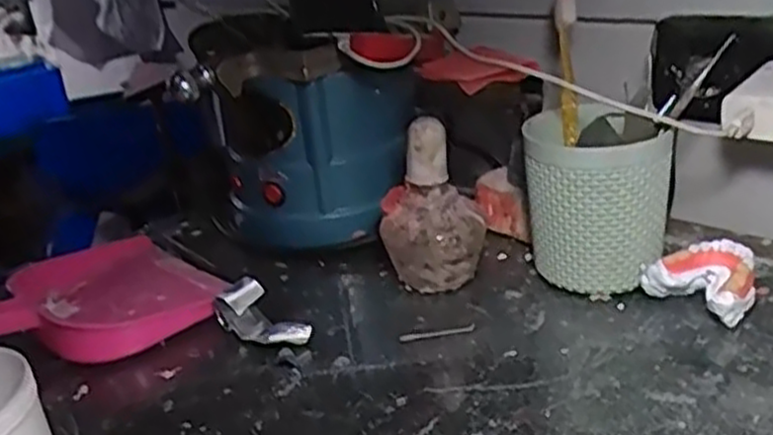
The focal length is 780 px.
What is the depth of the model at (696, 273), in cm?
49.8
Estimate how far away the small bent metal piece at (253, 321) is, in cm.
51.8
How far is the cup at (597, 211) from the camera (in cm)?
53.1
